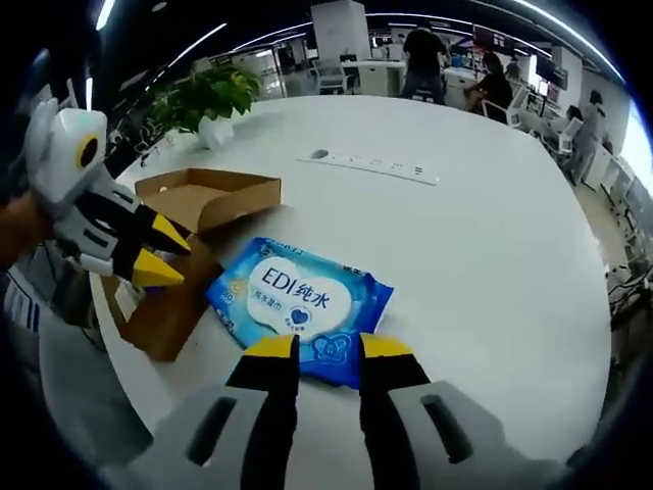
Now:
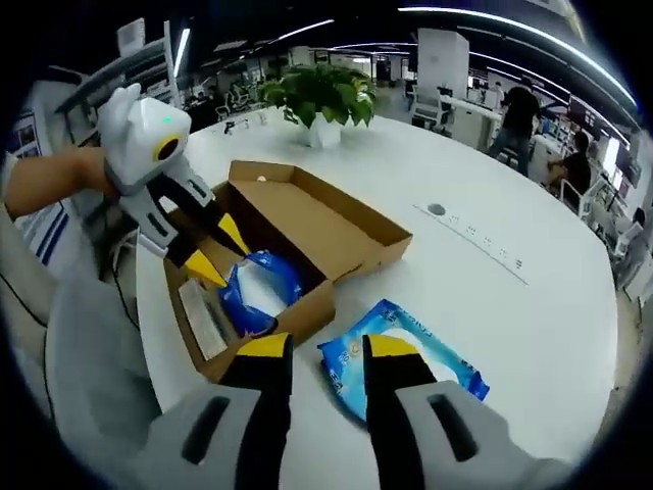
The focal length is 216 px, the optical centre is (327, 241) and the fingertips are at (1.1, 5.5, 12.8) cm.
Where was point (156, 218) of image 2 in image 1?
[93, 233]
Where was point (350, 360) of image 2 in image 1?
[234, 298]
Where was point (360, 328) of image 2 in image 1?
[236, 267]
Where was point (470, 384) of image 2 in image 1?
[367, 289]
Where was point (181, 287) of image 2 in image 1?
[116, 293]
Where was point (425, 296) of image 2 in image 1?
[307, 227]
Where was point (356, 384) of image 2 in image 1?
[244, 319]
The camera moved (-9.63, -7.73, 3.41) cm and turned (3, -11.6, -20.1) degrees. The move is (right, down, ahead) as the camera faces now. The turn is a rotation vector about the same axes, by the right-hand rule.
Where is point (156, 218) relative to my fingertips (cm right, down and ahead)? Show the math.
Match in image 1: (93, 233)
Lens distortion: too large to triangulate
Depth by eye ≈ 14.4 cm
Right of the camera ≈ -14.9 cm
Down from the camera ≈ -2.0 cm
From the fingertips = (right, down, depth) − fingertips = (-14.9, -2.0, 14.4) − (1.1, 5.5, 12.8) = (-16.0, -7.5, 1.6) cm
Would the fingertips close on that exact spot? no
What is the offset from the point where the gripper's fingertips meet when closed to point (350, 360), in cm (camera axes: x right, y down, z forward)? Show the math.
Match in image 1: (234, 298)
Lens distortion: too large to triangulate
Depth by eye ≈ 18.9 cm
Right of the camera ≈ 2.3 cm
Down from the camera ≈ 11.8 cm
From the fingertips = (right, down, depth) − fingertips = (2.3, 11.8, 18.9) − (1.1, 5.5, 12.8) = (1.2, 6.3, 6.1) cm
Would the fingertips close on that exact spot? no
